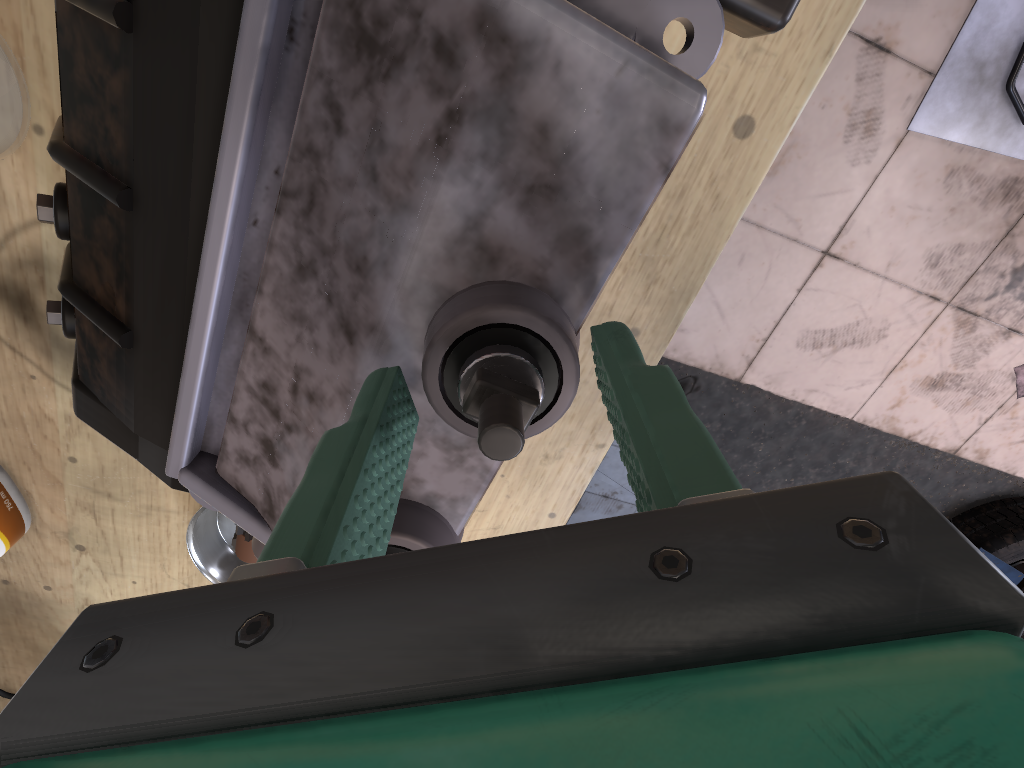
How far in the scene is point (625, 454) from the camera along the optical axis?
4.26 inches

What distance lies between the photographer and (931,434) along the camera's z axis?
1573 mm

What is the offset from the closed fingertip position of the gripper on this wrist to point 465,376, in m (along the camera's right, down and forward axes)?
(-0.009, 0.001, -0.012)

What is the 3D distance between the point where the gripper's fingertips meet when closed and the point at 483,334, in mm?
16

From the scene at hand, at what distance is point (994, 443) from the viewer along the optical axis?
159.6cm

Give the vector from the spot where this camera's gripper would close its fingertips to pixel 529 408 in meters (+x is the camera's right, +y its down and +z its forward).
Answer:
(0.008, 0.010, -0.017)

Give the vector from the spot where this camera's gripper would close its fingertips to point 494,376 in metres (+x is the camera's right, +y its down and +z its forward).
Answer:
(-0.001, 0.001, -0.016)

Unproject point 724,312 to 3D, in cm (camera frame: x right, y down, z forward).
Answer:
(56.8, -19.1, 135.5)

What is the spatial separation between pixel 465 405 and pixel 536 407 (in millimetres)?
19

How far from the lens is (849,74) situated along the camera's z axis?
1.085 metres

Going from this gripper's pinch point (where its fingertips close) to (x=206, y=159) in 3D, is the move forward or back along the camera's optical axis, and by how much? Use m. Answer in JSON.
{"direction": "forward", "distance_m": 0.027}

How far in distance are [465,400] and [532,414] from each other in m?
0.018

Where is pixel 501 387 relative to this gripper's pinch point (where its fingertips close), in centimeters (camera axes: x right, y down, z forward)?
(0.1, 0.4, -1.9)

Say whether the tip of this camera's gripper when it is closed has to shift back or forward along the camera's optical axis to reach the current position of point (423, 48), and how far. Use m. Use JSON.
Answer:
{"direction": "back", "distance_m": 0.021}

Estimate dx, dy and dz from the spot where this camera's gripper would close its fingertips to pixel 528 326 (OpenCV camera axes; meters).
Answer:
(0.008, -0.013, -0.012)

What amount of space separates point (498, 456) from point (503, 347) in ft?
0.106

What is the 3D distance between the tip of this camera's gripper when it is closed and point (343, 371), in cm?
5.7

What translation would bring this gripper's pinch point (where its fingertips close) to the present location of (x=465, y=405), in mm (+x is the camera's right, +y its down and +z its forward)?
(-9, 9, -17)

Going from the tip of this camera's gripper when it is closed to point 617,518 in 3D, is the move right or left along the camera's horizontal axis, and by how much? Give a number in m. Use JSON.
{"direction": "right", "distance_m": 0.017}

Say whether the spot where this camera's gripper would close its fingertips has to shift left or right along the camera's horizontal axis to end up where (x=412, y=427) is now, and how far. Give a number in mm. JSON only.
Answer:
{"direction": "left", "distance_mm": 26}
